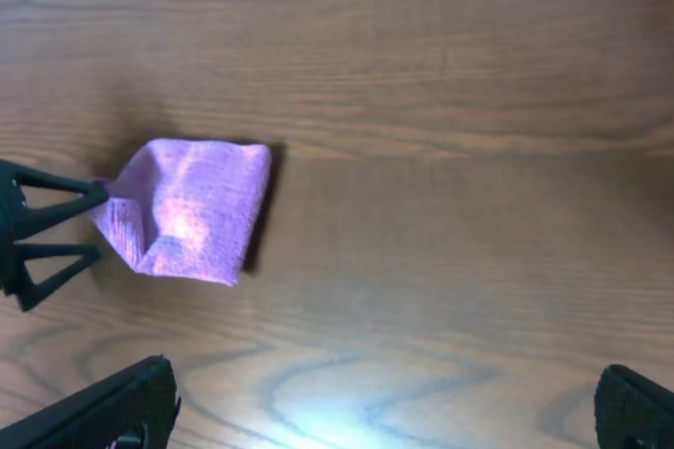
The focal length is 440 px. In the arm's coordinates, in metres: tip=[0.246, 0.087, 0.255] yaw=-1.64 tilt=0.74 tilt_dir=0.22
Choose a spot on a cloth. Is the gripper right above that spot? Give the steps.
Cloth: at (176, 219)
Spot straight below the gripper: (469, 371)
Gap right in the picture ≈ -0.259 m
Gap up in the picture ≈ 0.133 m
Picture right, in the arm's axes = (cos(yaw), sin(yaw)) = (cos(-1.64), sin(-1.64)) = (-0.069, -0.998)
Picture up, in the arm's axes = (-sin(yaw), cos(yaw)) = (0.998, -0.069)
Move = gap right × picture right + gap up × picture up = -0.259 × (-0.069, -0.998) + 0.133 × (0.998, -0.069) = (0.151, 0.249) m
Target = tip + move = (0.246, 0.087) + (0.151, 0.249) = (0.397, 0.336) m
Distance to move = √(0.151² + 0.249²) = 0.291 m
Lined up (within 0.02 m)? 0.291 ≥ 0.02, so no
